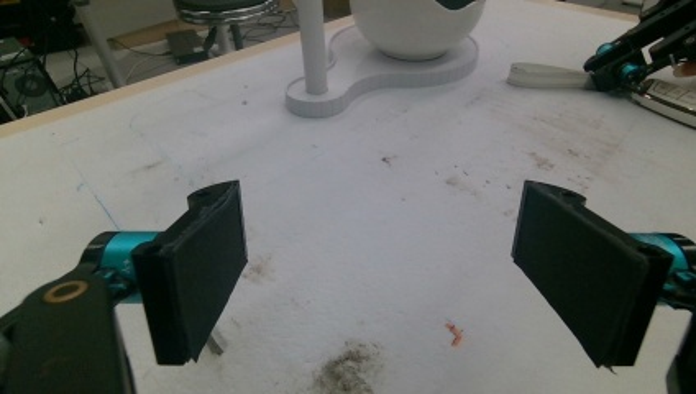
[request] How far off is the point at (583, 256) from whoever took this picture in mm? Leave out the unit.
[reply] 78
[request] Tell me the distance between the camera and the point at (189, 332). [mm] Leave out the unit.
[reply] 73
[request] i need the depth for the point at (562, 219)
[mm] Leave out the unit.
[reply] 85
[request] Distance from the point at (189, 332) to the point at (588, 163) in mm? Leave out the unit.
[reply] 292
